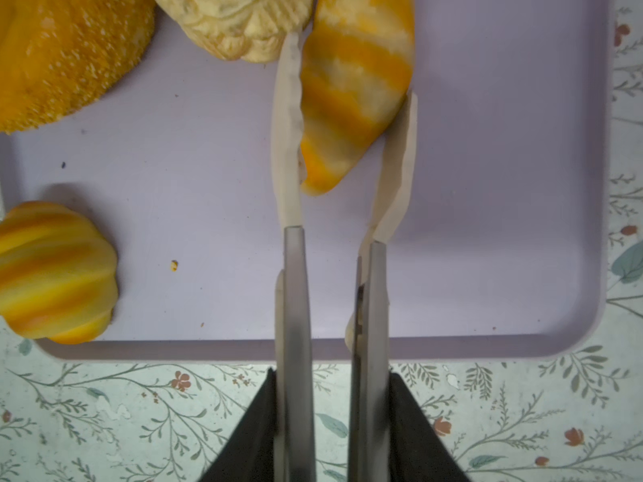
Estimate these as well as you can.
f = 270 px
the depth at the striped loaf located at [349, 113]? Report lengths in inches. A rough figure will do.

5in.

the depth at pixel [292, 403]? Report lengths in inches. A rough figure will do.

3in.

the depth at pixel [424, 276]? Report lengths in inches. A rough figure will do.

7in.

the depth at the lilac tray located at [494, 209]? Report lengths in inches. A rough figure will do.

6in.

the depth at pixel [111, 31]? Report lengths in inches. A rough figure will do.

5in.

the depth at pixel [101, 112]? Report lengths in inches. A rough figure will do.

7in.

